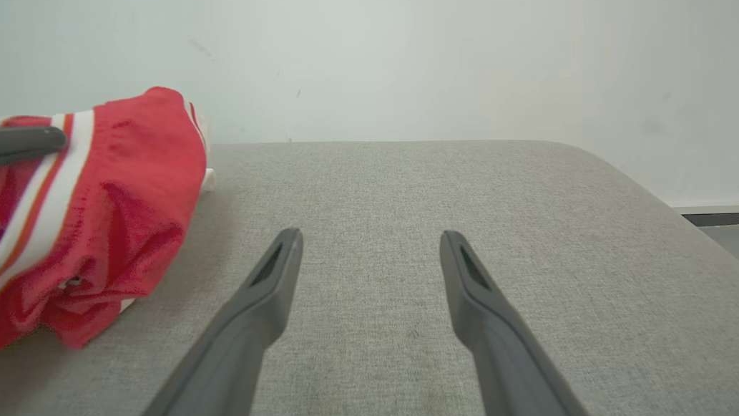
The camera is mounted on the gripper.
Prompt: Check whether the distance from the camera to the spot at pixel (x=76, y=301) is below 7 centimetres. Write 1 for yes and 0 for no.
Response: 0

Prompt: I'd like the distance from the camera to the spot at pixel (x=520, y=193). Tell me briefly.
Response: Depth: 32.5 centimetres.

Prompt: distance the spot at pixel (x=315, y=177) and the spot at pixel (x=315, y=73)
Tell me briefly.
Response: Roughly 35.2 centimetres.

